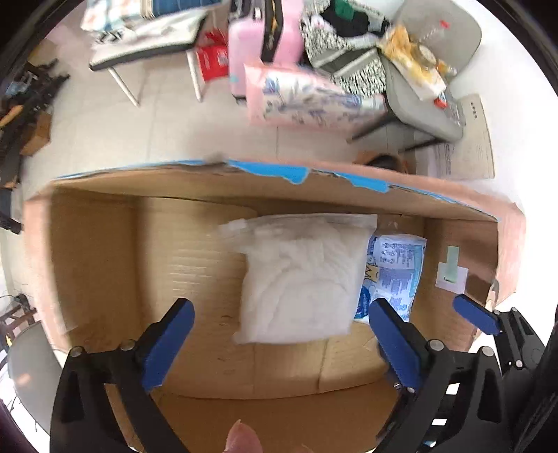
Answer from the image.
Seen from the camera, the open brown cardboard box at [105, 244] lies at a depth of 119 millimetres.
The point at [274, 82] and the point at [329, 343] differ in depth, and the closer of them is the point at [329, 343].
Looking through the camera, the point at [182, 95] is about 773 millimetres away.
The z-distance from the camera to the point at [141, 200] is 160 millimetres.
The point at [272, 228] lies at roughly 156 millimetres from the camera.
